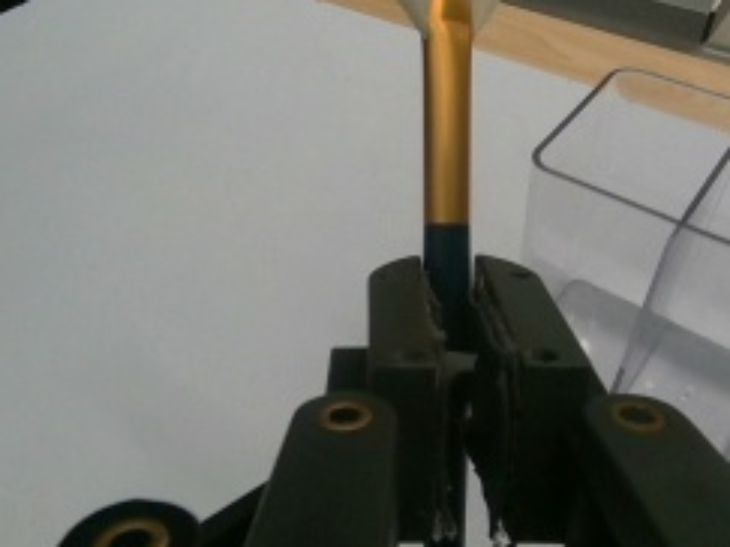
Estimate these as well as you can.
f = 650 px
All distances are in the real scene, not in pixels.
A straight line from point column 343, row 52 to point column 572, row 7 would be 1511 mm long.
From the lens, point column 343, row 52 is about 423 mm away.
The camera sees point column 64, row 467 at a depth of 244 mm.
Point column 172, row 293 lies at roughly 297 mm from the camera.
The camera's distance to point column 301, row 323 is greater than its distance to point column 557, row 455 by 203 mm.
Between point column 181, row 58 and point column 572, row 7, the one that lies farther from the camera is point column 572, row 7.
